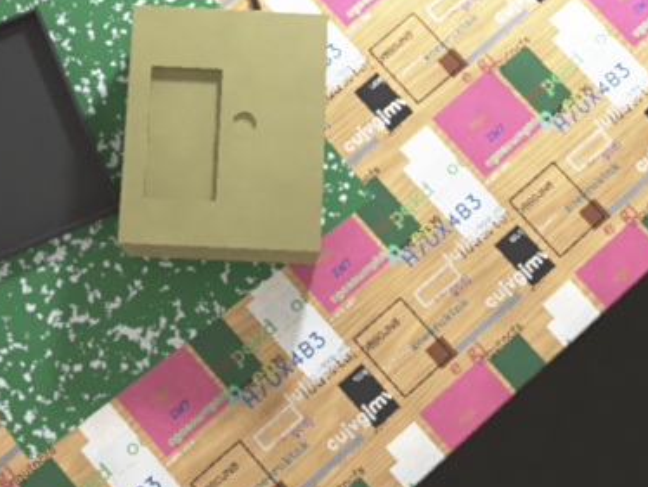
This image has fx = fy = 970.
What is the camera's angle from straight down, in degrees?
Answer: 10
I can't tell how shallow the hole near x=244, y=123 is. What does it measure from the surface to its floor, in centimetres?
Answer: 0.3
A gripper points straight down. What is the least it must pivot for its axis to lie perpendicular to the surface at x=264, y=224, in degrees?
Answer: 0
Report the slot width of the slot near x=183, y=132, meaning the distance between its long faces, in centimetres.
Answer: 5.4
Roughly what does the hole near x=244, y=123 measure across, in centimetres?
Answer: 1.8
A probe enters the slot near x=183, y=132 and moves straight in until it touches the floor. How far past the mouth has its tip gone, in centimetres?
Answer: 0.6
